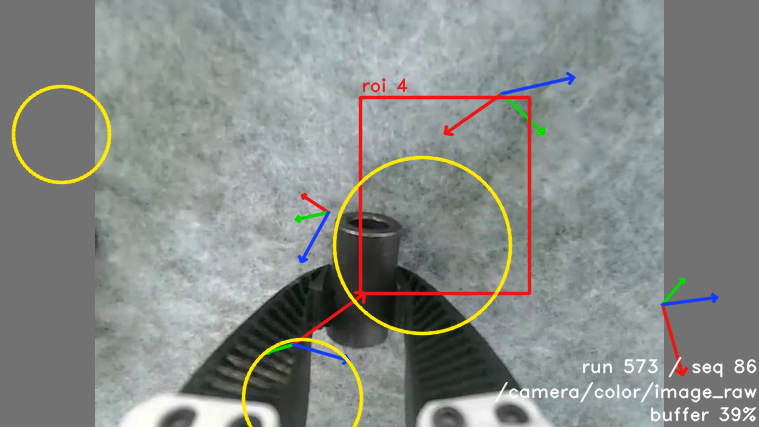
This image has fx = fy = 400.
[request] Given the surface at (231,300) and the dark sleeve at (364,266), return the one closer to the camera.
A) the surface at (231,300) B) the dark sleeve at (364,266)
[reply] B
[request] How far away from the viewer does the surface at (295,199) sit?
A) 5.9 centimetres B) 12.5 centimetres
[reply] B
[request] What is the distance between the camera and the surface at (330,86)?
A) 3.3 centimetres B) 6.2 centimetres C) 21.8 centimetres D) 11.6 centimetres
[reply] D
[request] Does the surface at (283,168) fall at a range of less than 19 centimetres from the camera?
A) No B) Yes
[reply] B
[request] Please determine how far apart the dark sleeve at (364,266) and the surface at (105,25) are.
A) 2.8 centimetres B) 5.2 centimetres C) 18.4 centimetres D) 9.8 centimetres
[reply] D
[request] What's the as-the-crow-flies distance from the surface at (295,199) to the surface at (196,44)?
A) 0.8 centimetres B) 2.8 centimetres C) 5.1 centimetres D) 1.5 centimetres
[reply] C
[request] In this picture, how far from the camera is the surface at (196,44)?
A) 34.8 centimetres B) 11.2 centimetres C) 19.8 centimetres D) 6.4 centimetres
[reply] B
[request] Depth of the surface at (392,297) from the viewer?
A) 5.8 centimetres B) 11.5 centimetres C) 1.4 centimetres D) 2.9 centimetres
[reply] B
